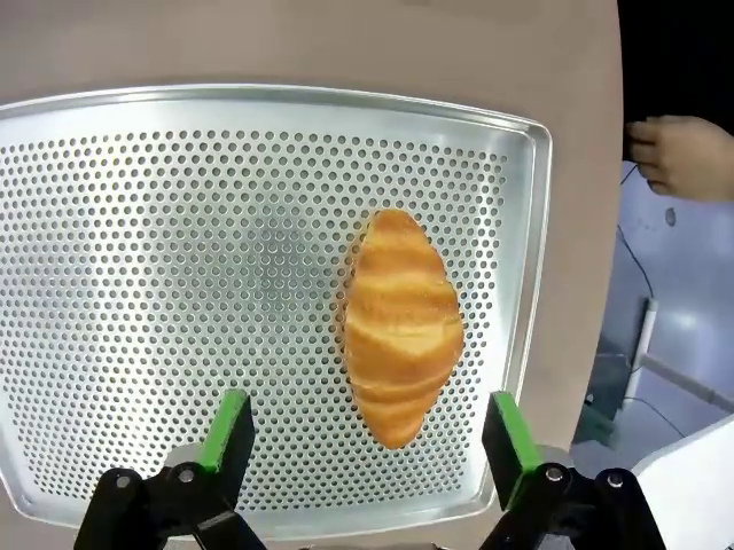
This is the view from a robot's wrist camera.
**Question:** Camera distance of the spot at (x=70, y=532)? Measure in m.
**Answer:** Roughly 0.239 metres from the viewpoint.

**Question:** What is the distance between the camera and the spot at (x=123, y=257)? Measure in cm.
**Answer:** About 21.2 centimetres.

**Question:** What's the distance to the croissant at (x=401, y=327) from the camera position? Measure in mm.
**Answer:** It's 209 millimetres away.

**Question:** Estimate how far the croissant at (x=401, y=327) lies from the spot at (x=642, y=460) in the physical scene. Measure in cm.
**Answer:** Somewhere around 41.8 centimetres.

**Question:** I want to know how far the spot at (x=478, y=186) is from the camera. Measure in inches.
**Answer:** Close to 9.9 inches.

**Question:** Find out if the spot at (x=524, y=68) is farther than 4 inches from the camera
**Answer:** yes

